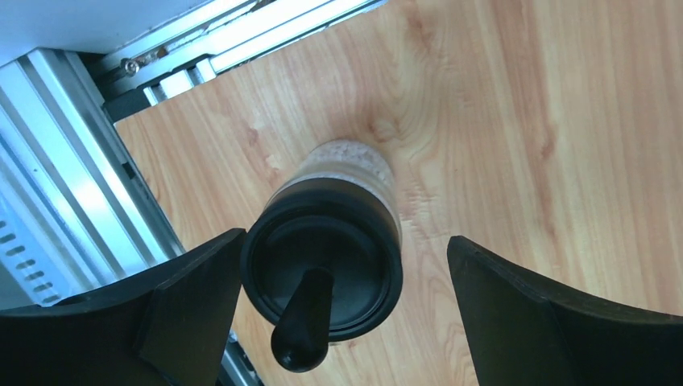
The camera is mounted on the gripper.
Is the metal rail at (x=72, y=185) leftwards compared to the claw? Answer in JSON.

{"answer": true}

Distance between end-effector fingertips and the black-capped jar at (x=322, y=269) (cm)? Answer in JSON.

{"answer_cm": 2.6}

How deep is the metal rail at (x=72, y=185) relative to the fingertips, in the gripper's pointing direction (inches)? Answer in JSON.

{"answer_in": 3.1}

